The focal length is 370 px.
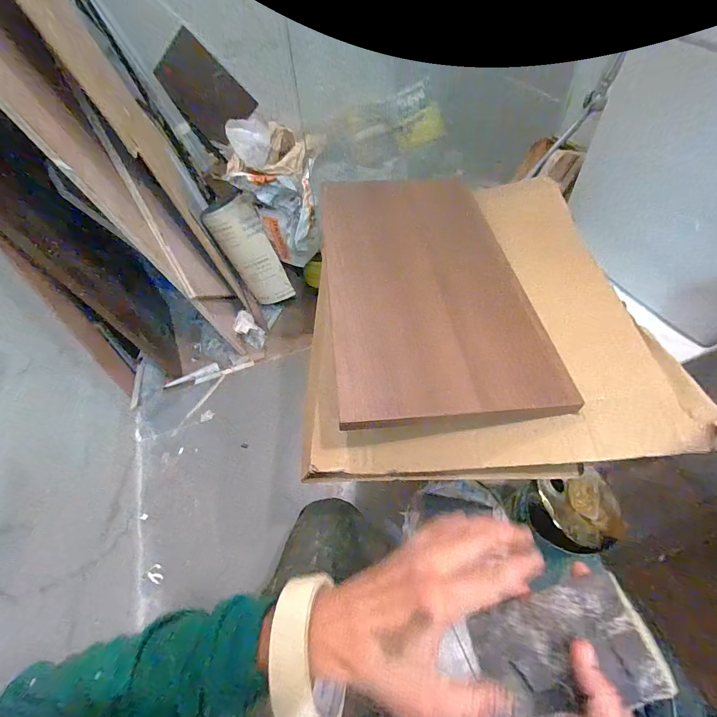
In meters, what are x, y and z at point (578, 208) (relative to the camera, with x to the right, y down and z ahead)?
(0.435, -0.297, 0.724)

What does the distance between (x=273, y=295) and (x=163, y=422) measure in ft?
1.701

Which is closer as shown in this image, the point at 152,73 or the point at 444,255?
the point at 444,255

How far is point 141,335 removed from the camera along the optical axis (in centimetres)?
109.7

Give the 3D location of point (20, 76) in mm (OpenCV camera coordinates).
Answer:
(-571, -475, 618)

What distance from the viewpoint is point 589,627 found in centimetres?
26.7

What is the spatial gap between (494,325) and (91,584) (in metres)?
0.845

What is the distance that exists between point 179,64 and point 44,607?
5.137 ft

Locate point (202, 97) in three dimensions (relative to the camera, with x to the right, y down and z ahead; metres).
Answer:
(-0.565, -0.943, 1.325)

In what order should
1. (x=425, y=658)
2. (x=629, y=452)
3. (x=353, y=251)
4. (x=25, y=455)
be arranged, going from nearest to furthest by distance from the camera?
1. (x=425, y=658)
2. (x=629, y=452)
3. (x=353, y=251)
4. (x=25, y=455)

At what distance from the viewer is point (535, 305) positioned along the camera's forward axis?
0.487 metres

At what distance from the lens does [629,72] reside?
1.889 feet

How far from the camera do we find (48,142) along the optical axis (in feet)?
2.222

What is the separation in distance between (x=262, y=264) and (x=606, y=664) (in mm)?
1154

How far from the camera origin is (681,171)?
1.843ft

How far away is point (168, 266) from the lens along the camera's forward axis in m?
0.913

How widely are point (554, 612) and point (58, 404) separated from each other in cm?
92.3

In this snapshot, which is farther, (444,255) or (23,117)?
(23,117)

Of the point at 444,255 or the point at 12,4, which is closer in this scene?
the point at 444,255

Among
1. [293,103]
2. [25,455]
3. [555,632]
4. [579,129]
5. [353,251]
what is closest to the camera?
[555,632]

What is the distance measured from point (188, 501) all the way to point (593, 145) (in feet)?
3.806

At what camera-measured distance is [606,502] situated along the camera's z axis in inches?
25.16

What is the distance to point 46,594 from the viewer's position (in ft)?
1.841
